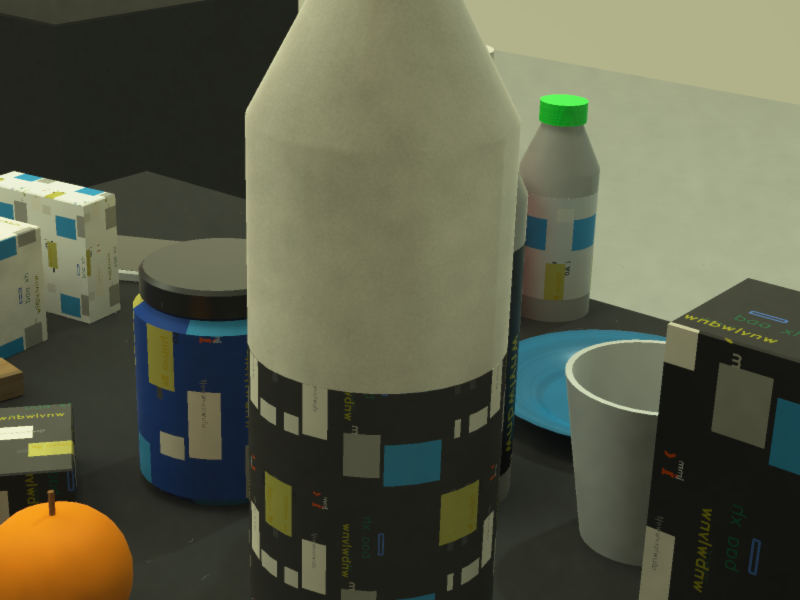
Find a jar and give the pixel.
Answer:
[194, 370]

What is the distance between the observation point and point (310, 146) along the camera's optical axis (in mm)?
419

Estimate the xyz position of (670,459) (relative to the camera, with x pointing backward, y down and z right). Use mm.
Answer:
(-516, 58, 98)

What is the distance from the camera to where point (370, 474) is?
45.3cm

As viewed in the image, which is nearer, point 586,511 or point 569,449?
point 586,511

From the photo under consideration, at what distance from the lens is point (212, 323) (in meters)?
0.647

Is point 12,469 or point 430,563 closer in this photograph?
point 430,563

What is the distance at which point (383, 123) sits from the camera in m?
0.415

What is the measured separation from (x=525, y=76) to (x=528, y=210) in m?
4.874

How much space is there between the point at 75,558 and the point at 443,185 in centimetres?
23.0

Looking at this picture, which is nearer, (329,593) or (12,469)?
(329,593)

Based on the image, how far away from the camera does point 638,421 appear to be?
1.989 feet

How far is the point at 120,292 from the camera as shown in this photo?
3.080 feet

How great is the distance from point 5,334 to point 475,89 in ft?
1.578

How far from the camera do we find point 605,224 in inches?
155.77

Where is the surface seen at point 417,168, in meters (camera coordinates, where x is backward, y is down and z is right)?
(-0.417, -0.039, 0.005)

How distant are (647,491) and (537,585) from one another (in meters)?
0.064

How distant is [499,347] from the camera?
465 millimetres
